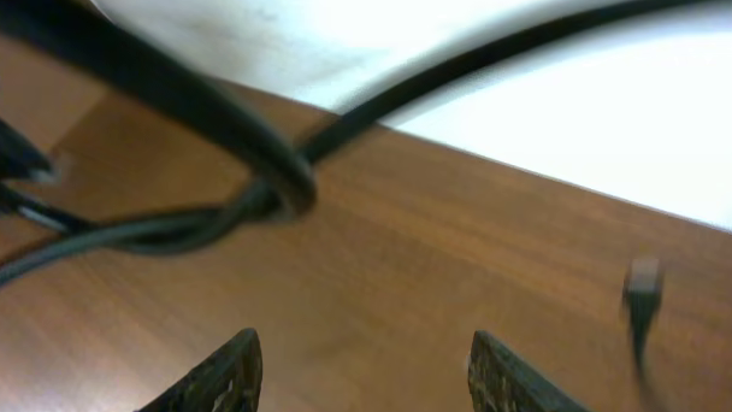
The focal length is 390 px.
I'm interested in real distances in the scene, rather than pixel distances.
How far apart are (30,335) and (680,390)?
82.6cm

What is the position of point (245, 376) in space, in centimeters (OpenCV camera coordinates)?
(-2.5, 3.6, 8.2)

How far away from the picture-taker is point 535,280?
0.439 metres

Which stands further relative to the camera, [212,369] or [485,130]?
[485,130]

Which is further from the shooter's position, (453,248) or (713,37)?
(453,248)

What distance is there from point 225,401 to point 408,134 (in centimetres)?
54.5

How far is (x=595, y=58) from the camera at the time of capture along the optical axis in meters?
0.333

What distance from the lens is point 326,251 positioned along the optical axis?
526 mm

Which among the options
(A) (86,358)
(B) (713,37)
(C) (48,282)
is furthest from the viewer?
(C) (48,282)

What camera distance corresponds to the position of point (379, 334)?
0.452m

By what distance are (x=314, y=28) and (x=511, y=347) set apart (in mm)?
445

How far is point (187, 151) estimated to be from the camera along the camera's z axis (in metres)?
0.703

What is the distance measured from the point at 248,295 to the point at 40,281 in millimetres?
392

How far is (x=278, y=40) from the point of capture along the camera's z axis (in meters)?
0.567

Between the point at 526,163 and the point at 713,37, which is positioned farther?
the point at 526,163

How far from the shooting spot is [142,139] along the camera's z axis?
75.5 cm

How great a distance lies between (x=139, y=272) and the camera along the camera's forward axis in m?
0.590

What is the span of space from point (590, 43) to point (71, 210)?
82.9 cm

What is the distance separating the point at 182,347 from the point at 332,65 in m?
0.430

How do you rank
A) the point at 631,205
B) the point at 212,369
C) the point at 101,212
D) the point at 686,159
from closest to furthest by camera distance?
the point at 212,369
the point at 686,159
the point at 631,205
the point at 101,212

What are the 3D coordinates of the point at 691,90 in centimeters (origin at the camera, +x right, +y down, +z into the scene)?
(26.4, -9.3, 31.3)

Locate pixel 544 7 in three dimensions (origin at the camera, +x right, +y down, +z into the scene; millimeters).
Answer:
(148, -164, 320)

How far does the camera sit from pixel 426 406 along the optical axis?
0.403 meters
